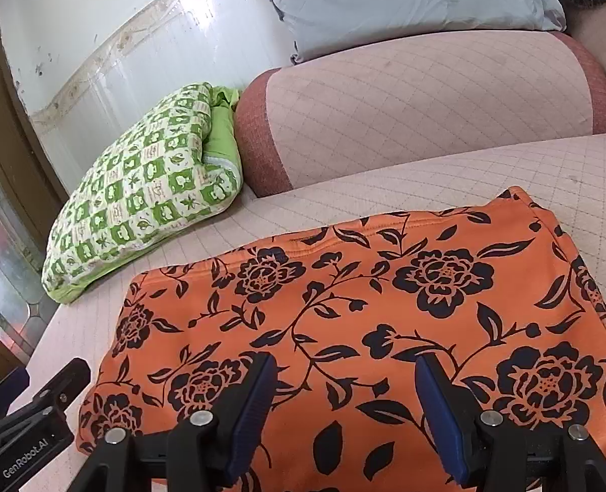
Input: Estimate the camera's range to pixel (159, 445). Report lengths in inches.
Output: 2.6 in
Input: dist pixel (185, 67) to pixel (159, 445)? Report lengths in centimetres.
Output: 93.4 cm
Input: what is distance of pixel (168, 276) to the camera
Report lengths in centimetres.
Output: 35.8 cm
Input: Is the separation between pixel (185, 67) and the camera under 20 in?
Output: nope
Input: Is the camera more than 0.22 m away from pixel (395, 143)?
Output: yep
